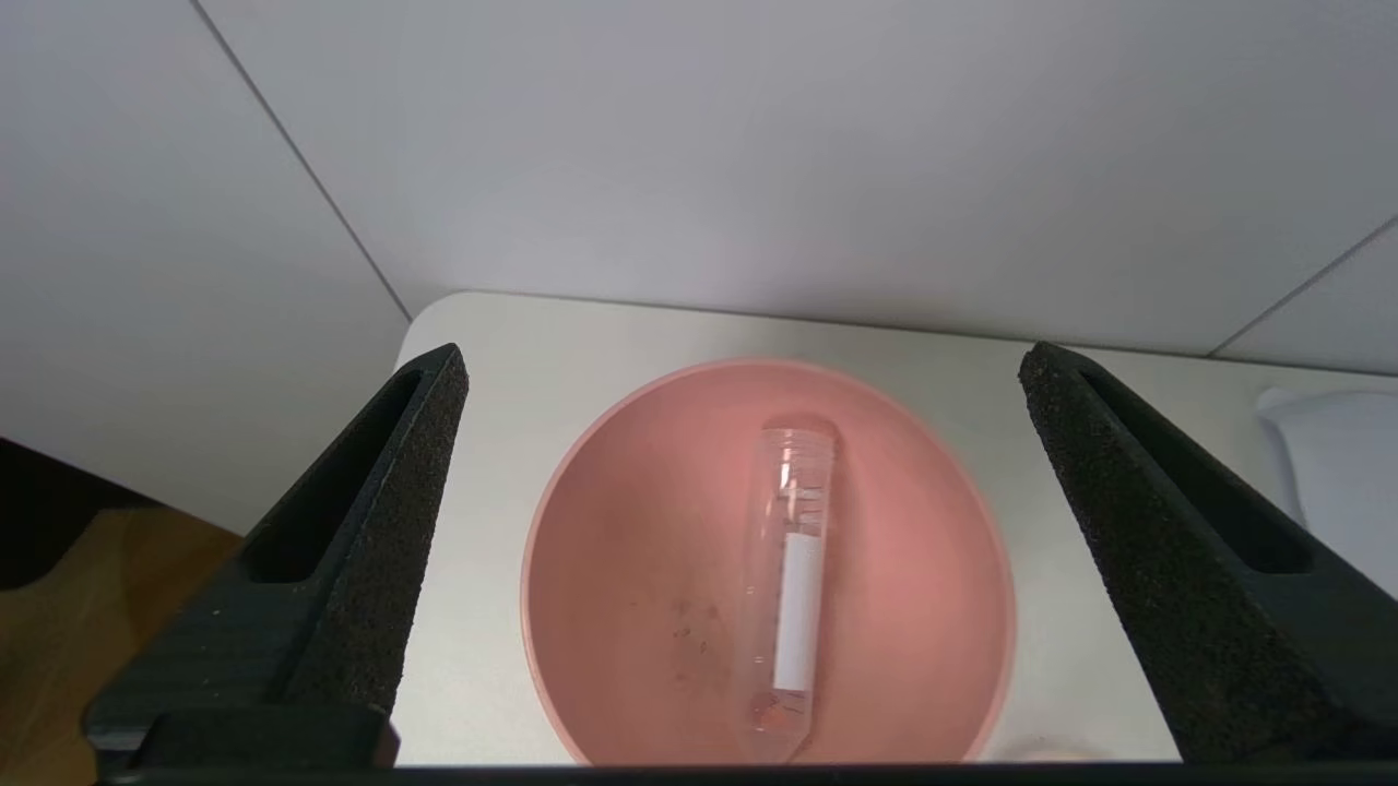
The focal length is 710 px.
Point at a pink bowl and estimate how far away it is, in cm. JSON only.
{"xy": [634, 555], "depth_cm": 27.6}
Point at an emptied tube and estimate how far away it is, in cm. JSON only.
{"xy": [789, 520], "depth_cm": 26.1}
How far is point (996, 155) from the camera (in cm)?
23.9
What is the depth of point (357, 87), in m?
0.232
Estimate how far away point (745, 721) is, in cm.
25.3
